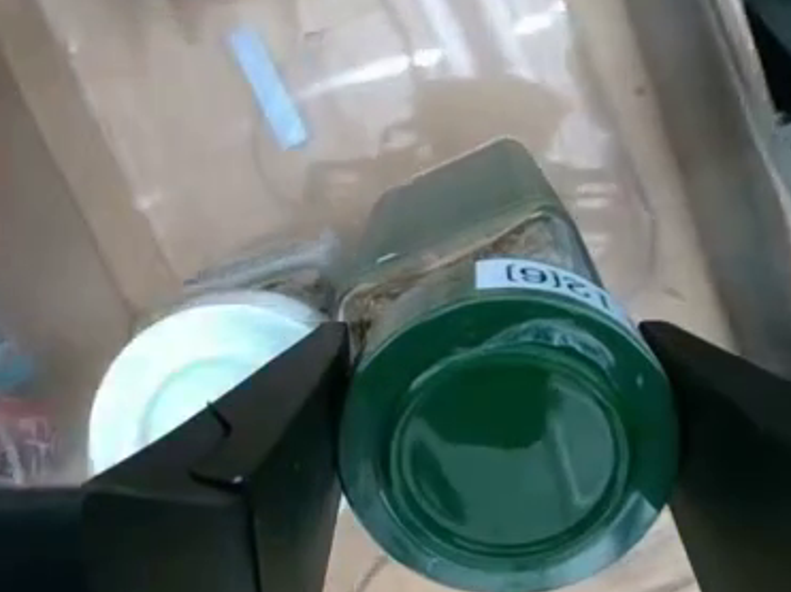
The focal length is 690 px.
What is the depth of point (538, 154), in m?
0.209
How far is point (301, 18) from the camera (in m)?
0.203
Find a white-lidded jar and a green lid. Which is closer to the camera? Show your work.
White-lidded jar: pixel (167, 369), depth ≈ 11.7 cm
Green lid: pixel (510, 452), depth ≈ 8.4 cm
Compare the depths: 8.4 < 11.7
Answer: green lid
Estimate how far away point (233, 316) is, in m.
0.118
